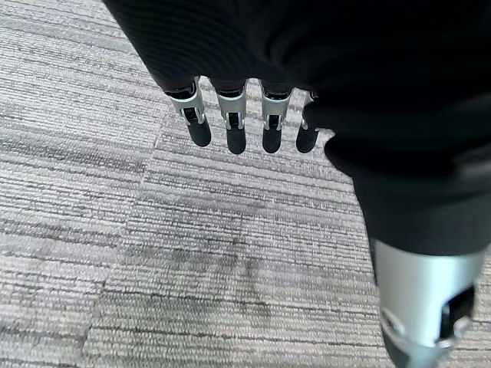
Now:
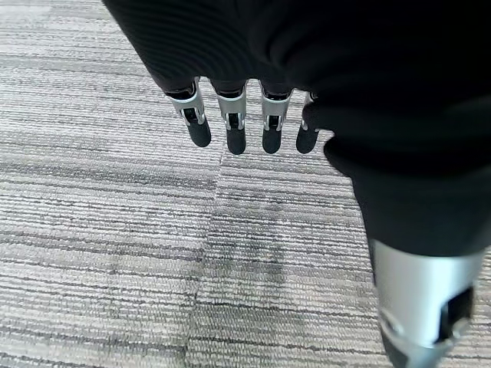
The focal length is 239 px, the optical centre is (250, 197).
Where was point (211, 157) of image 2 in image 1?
[144, 139]
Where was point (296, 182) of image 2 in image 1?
[231, 174]
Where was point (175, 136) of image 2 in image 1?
[105, 112]
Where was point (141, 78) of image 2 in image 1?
[75, 44]
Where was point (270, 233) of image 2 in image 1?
[197, 222]
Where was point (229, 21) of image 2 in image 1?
on the gripper
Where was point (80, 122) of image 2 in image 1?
out of view
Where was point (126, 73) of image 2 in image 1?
[58, 37]
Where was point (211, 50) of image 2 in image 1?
on the gripper
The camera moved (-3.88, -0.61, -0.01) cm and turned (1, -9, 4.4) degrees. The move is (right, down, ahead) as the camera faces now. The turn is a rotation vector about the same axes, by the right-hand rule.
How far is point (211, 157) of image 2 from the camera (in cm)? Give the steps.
Match in image 1: (144, 139)
Lens distortion: small
Corrected for the turn = (144, 139) rotated by (-1, 9, -4.4) degrees = (183, 153)
Parallax in x = 183 - 211 = -28 px
Pixels from centre = 183 - 250 = -67 px
Depth = (focal length * move right - pixels from centre * move ahead) / parallax = (239 * (-3.88) - (-67) * (-0.01)) / (-28) = (-927.32 - 0.67) / (-28) = -927.99 / (-28) = 33.1 cm
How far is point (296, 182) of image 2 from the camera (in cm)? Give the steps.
Match in image 1: (231, 174)
Lens distortion: small
Corrected for the turn = (231, 174) rotated by (-1, 9, -4.4) degrees = (267, 178)
Parallax in x = 267 - 296 = -29 px
Pixels from centre = 267 - 250 = 17 px
Depth = (focal length * move right - pixels from centre * move ahead) / parallax = (239 * (-3.88) - 17 * (-0.01)) / (-29) = (-927.32 - (-0.17)) / (-29) = -927.15 / (-29) = 32.0 cm
